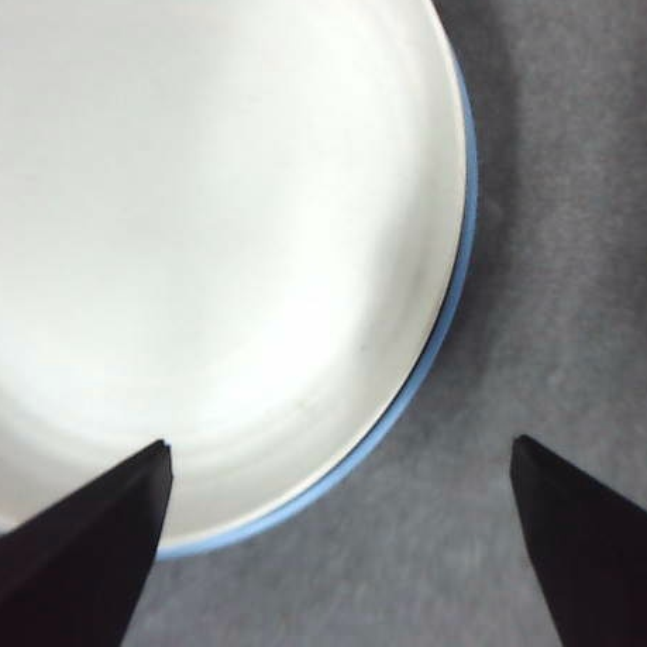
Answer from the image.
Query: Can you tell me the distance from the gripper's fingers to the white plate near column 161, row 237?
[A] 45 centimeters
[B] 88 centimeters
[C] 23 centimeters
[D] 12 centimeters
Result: D
